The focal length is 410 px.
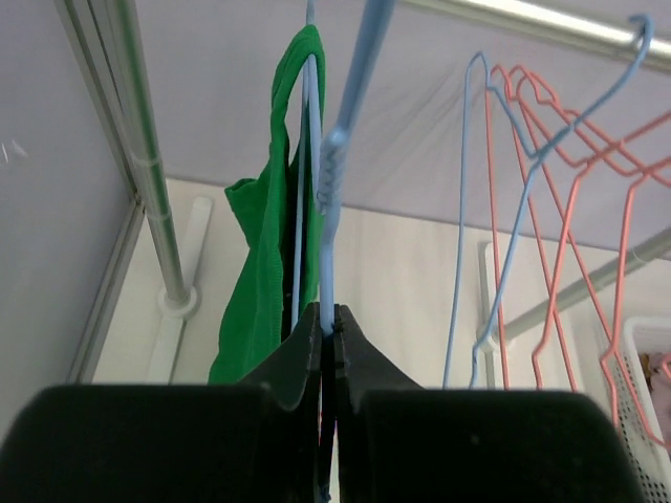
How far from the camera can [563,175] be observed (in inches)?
26.06

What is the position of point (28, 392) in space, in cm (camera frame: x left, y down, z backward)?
(35.6, 15.8, -46.6)

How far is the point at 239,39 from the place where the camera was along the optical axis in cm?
47.8

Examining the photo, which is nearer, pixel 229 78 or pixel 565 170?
pixel 229 78

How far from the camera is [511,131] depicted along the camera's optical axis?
0.585 metres

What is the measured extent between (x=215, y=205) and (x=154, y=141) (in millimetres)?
399

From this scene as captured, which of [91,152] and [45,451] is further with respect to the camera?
[91,152]

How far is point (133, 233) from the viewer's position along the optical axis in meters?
0.670

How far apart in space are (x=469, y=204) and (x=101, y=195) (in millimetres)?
602

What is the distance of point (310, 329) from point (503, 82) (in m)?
0.515

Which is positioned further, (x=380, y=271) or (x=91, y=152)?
(x=380, y=271)

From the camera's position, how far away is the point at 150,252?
2.098ft

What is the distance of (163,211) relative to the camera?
38.2 cm

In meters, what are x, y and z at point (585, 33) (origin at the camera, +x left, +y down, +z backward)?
(-0.138, -0.123, -0.224)

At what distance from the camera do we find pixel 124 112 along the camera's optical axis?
28.5cm

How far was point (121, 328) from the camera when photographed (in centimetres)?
57.8

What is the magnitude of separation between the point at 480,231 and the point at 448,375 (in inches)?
11.90
